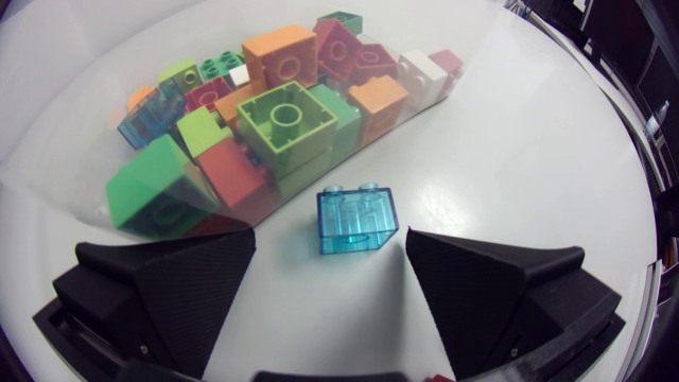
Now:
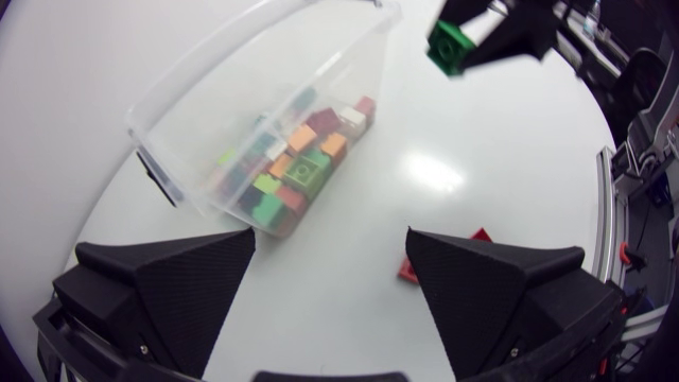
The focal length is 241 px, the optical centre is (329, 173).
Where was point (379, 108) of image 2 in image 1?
[456, 85]
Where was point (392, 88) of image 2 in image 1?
[477, 70]
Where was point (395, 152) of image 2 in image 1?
[473, 160]
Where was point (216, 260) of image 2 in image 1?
on the gripper
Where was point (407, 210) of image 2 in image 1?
hidden
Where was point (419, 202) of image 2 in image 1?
hidden
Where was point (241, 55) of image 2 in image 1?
out of view
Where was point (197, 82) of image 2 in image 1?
out of view
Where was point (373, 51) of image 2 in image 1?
out of view
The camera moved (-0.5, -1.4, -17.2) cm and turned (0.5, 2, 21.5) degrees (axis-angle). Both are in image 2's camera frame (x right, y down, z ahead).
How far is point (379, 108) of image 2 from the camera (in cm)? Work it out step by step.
In image 1: (456, 85)
Lens distortion: too large to triangulate
Depth by eye ≈ 36.6 cm
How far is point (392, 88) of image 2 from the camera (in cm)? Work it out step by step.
In image 1: (477, 70)
Lens distortion: too large to triangulate
Depth by eye ≈ 38.7 cm
